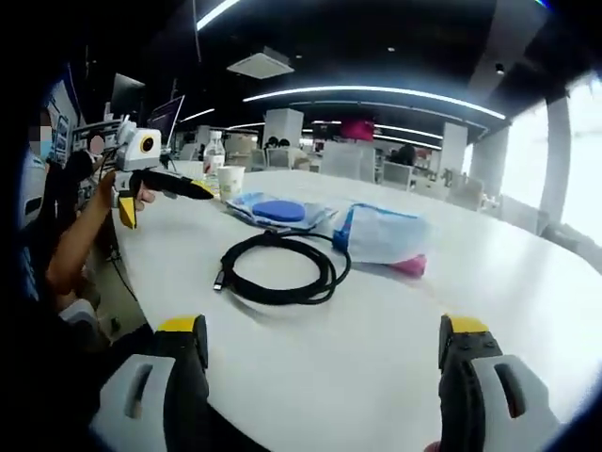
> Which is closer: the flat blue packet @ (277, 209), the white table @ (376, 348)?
the white table
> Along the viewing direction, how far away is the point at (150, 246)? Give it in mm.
216 mm
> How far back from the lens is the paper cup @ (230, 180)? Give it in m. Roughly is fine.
0.42 m
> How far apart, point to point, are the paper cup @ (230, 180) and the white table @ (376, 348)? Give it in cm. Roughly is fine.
43 cm
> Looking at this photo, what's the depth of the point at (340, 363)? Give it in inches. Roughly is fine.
5 in
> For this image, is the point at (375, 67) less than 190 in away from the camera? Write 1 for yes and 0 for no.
1
